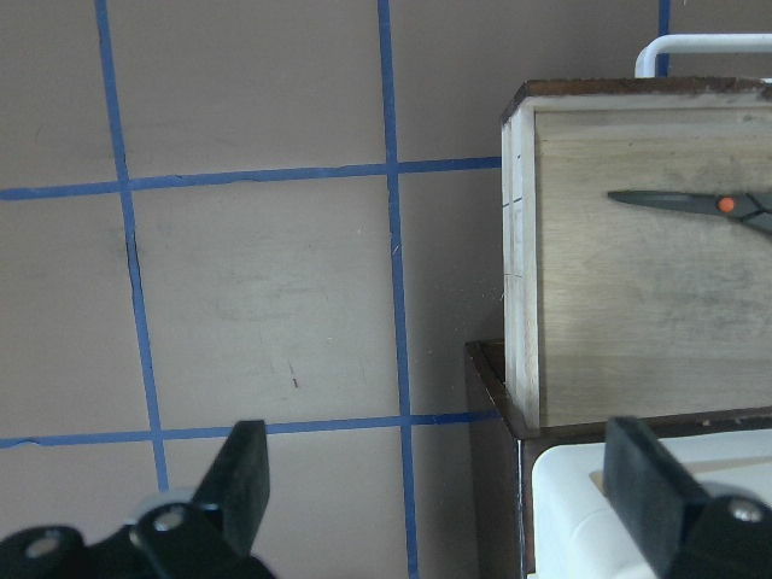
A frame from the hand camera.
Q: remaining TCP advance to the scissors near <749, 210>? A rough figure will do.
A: 25 cm
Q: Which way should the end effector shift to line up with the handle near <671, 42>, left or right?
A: right
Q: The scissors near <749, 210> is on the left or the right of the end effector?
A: right
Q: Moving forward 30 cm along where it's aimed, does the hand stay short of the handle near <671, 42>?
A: no
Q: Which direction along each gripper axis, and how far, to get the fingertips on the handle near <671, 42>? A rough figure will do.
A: right 15 cm, up 15 cm and forward 23 cm
